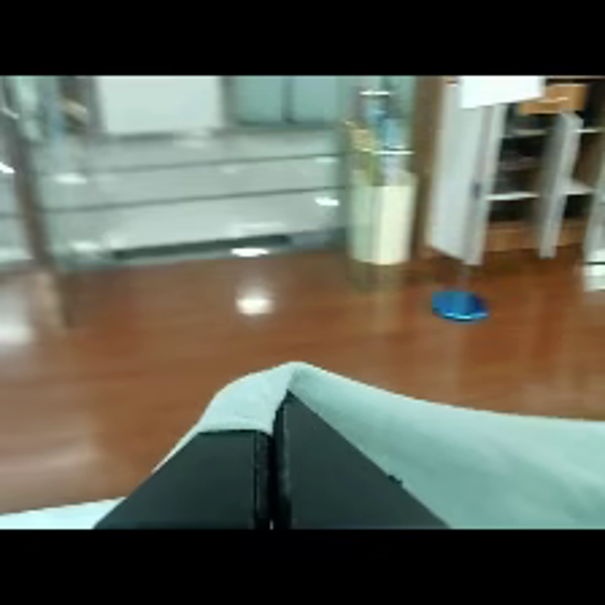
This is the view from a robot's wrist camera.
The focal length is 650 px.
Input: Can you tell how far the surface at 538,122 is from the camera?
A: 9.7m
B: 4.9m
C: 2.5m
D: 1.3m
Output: C
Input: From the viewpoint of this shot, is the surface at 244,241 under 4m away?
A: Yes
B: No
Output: A
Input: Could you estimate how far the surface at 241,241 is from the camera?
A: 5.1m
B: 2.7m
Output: B
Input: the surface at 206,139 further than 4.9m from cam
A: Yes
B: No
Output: B
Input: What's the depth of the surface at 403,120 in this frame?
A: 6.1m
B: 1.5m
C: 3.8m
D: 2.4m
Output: D
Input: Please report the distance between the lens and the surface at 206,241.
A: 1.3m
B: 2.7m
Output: B
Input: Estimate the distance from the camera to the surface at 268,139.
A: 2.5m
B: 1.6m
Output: A
